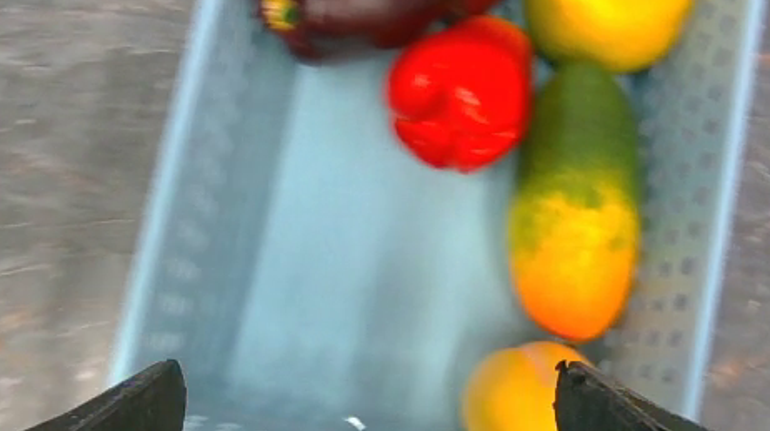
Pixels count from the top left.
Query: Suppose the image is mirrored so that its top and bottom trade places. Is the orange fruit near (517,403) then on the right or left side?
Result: Right.
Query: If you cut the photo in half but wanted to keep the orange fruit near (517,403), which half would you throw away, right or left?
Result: Left.
